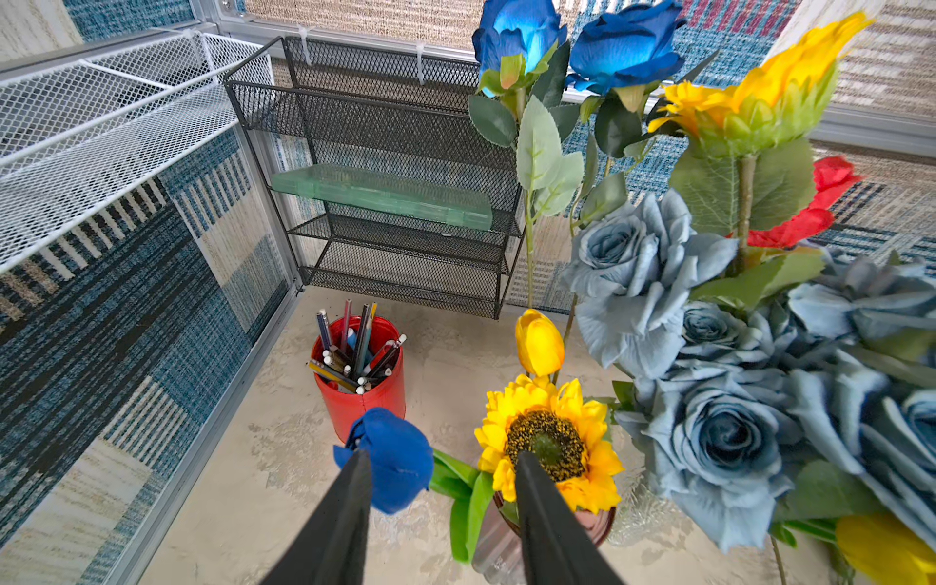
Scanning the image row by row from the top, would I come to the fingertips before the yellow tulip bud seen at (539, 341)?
No
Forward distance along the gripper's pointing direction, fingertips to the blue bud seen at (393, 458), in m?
Approx. 0.023 m
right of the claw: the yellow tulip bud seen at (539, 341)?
Yes
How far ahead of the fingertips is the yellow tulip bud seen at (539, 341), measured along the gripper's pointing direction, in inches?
Approx. 4.8 in
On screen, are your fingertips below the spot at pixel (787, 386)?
Yes
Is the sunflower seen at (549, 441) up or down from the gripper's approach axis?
Down
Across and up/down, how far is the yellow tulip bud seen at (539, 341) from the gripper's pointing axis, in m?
Right: 0.059 m, then down: 0.047 m
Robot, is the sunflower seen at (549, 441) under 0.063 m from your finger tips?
No
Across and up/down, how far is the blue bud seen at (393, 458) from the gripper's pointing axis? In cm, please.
Left: 2.3 cm, then down: 2.6 cm
